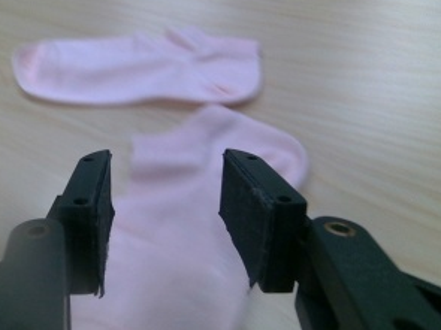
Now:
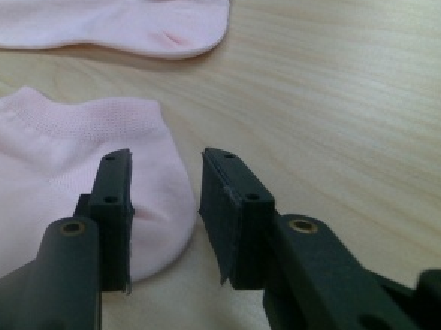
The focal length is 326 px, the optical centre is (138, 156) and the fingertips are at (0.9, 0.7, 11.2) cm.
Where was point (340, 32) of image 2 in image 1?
[348, 74]
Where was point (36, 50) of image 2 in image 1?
[121, 105]
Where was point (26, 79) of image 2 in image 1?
[117, 128]
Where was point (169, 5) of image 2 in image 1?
[214, 62]
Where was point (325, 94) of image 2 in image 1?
[342, 123]
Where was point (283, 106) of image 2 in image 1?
[312, 134]
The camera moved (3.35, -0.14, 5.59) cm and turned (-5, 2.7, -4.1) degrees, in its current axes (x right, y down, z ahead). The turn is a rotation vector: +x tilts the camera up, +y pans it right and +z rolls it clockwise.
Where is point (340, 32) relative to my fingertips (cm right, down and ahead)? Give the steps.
In image 1: (348, 74)
Lens distortion: small
Without the rotation = (348, 74) rotated by (5, -2.7, 4.1) degrees = (338, 61)
Disparity in y = 61 - 32 = 29 px
Pixels from centre = 61 - 156 = -95 px
Depth = (focal length * move down - pixels from centre * move ahead) / disparity = (326 * (-0.14) - (-95) * 5.59) / 29 = (-45.64 - (-531.05)) / 29 = 485.41 / 29 = 16.7 cm
Right of the camera = (x - centre x) * depth / focal length = (340 - 138) * 16.7 / 326 = 10.3 cm
Down from the camera = (y - centre y) * depth / focal length = (32 - 156) * 16.7 / 326 = -6.4 cm
Offset = (right, down, depth) - fingertips = (10.3, -6.4, 16.7) - (0.9, 0.7, 11.2) = (9.4, -7.1, 5.5) cm
Between the fingers? no
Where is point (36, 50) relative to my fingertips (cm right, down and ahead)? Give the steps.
In image 1: (121, 105)
Lens distortion: small
Without the rotation = (121, 105) rotated by (5, -2.7, 4.1) degrees = (110, 73)
Disparity in x = 110 - 36 = 74 px
Pixels from centre = 110 - 138 = -28 px
Depth = (focal length * move right - pixels from centre * move ahead) / disparity = (326 * 3.35 - (-28) * 5.59) / 74 = (1092.1 - (-156.52)) / 74 = 1248.62 / 74 = 16.9 cm
Right of the camera = (x - centre x) * depth / focal length = (36 - 138) * 16.9 / 326 = -5.3 cm
Down from the camera = (y - centre y) * depth / focal length = (50 - 156) * 16.9 / 326 = -5.5 cm
Offset = (right, down, depth) - fingertips = (-5.3, -5.5, 16.9) - (0.9, 0.7, 11.2) = (-6.2, -6.2, 5.7) cm
Between the fingers? no
